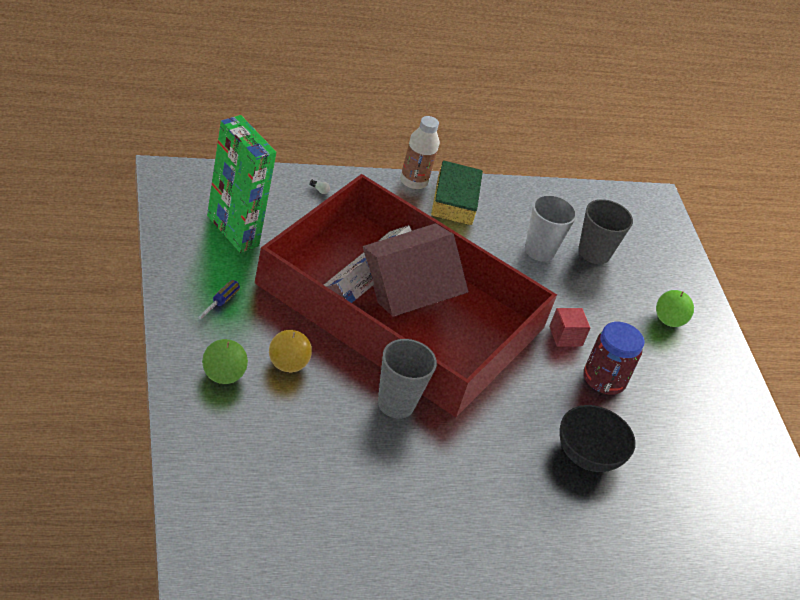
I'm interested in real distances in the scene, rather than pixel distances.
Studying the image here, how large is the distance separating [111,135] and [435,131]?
1226 mm

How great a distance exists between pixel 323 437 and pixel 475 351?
30.7 cm

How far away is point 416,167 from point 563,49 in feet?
5.710

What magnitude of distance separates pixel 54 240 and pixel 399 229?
1.076 m

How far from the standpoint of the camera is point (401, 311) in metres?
2.078

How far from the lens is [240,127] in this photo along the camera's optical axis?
6.892ft

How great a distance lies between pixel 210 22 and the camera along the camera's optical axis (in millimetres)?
3711

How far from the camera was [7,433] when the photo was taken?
2622mm

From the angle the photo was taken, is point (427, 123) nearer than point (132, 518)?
Yes

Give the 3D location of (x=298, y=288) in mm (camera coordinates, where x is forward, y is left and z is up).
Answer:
(2094, 152, 17)

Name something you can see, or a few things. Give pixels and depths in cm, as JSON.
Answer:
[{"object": "cup", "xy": [603, 230], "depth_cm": 228.4}, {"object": "box", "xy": [241, 183], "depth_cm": 211.5}]

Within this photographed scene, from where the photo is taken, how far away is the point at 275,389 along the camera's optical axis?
6.569ft

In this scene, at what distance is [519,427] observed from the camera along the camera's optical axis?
204.7 cm

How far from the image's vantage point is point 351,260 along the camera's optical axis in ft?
7.300

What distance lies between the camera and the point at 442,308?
2.189 m

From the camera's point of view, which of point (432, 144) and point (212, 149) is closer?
point (432, 144)

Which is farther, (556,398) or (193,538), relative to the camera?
(556,398)

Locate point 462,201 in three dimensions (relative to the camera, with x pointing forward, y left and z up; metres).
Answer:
(2.333, -0.104, 0.164)
